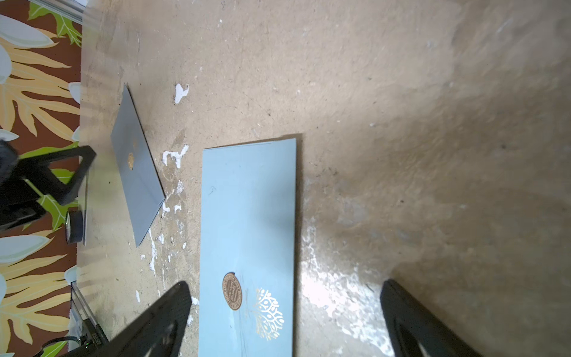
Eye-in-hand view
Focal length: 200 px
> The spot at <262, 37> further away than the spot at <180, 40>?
No
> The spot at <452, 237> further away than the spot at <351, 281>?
No
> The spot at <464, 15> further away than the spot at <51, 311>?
No
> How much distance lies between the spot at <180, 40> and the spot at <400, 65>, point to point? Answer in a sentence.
Between the spot at <180, 40> and the spot at <400, 65>, the distance is 23.5 centimeters.
